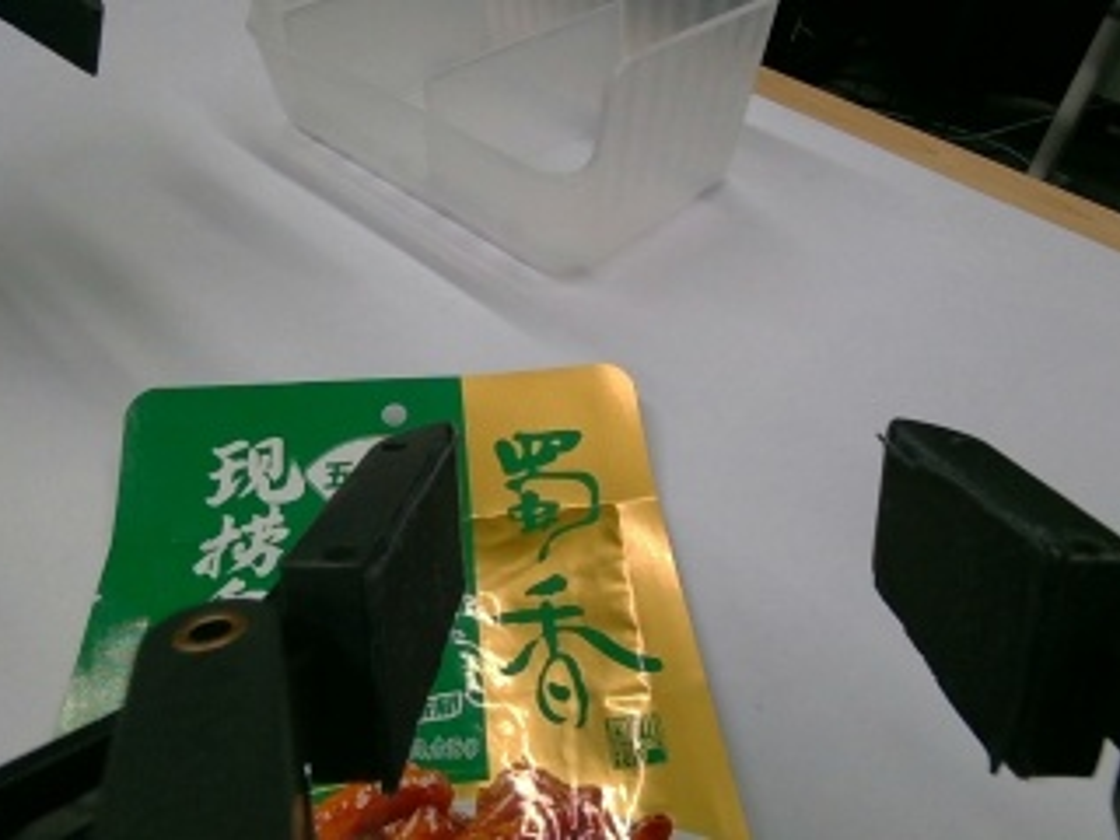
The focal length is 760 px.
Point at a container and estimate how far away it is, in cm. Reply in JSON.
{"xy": [547, 113], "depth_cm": 37.7}
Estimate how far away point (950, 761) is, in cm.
19.7
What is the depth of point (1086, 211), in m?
0.41
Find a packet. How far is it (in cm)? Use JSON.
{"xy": [572, 705], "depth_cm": 19.5}
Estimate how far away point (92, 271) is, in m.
0.32
